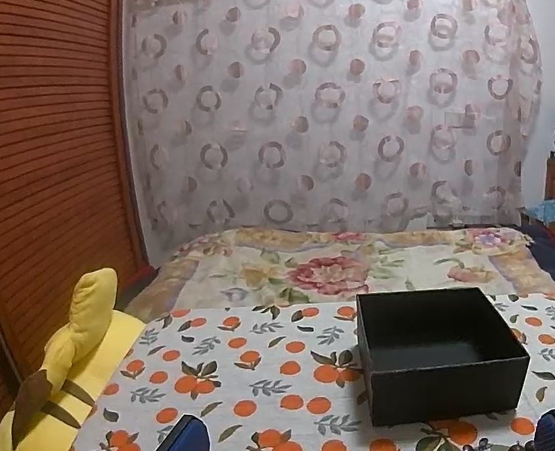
Out of the yellow plush toy at (58, 395) and the floral blanket at (347, 263), the one further from the camera is the floral blanket.
Out of the spot at (391, 35) and the spot at (117, 38), the one further from the camera is the spot at (391, 35).
Out of the spot at (184, 216) and the spot at (288, 20), the one further from the camera is the spot at (184, 216).
The spot at (495, 32) has a depth from the camera of 1.86 metres.
The depth of the spot at (427, 105) is 2.05 metres.
